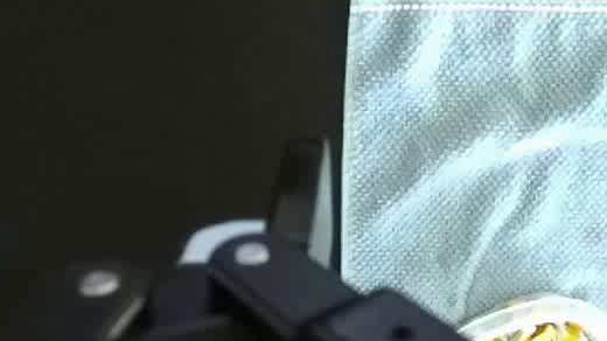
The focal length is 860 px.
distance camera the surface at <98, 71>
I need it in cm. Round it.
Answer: around 57 centimetres
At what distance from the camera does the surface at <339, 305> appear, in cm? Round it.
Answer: around 10 centimetres
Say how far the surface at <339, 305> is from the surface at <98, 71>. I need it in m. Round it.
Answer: around 0.50 metres
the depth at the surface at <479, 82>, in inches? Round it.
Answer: around 21 inches
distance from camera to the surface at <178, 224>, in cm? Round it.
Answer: around 61 centimetres
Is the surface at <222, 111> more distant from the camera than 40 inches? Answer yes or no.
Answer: no
